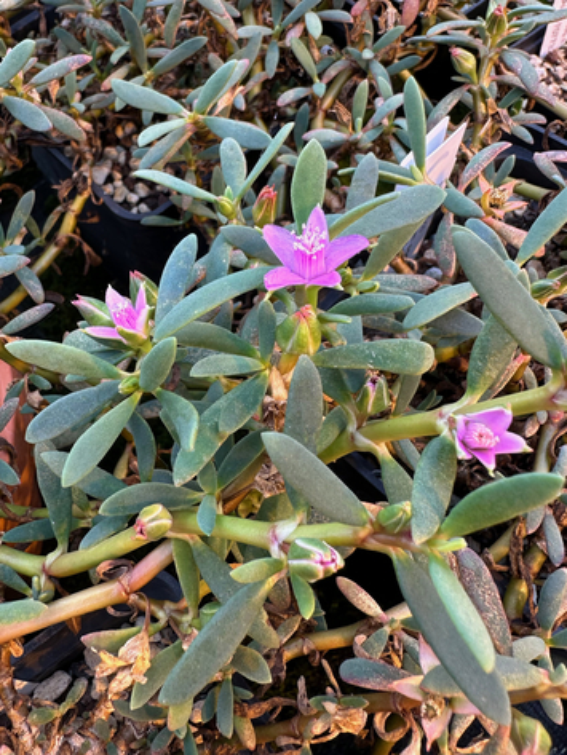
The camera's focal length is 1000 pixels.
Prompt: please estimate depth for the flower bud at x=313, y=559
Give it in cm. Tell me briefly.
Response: I'd estimate 17.9 cm.

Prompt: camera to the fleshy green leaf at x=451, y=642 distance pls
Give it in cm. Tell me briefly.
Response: It's about 17.8 cm away.

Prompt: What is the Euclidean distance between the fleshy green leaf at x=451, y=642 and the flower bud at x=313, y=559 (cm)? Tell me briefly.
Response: Best guess: 2.8 cm.

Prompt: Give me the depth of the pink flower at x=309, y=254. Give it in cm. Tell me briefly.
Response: Roughly 19.5 cm.

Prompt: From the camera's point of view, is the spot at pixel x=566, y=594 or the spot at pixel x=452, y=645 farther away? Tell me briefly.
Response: It's the spot at pixel x=566, y=594.

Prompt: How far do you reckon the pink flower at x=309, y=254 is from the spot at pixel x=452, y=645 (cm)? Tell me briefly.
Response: The distance is about 7.8 cm.

